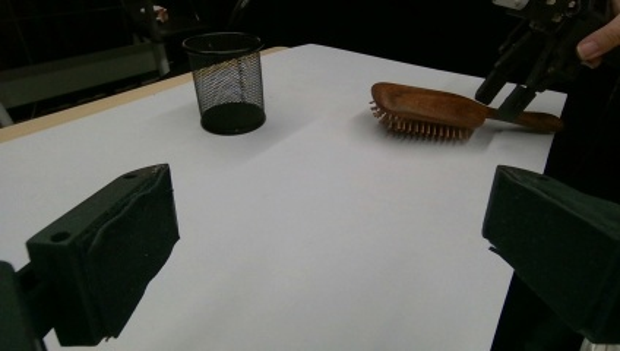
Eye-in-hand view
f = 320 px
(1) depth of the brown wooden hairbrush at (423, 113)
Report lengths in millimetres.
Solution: The brown wooden hairbrush at (423, 113) sits 353 millimetres from the camera.
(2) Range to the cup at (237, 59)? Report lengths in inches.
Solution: Seen from the camera, the cup at (237, 59) lies at a depth of 13.2 inches.
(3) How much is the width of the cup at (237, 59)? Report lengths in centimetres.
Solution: The breadth of the cup at (237, 59) is about 7.6 centimetres.
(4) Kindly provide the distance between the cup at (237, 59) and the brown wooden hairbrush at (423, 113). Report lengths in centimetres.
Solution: distance from the cup at (237, 59) to the brown wooden hairbrush at (423, 113) is roughly 21.1 centimetres
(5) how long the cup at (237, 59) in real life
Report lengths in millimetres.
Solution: The real-world length of the cup at (237, 59) comes to approximately 125 millimetres.
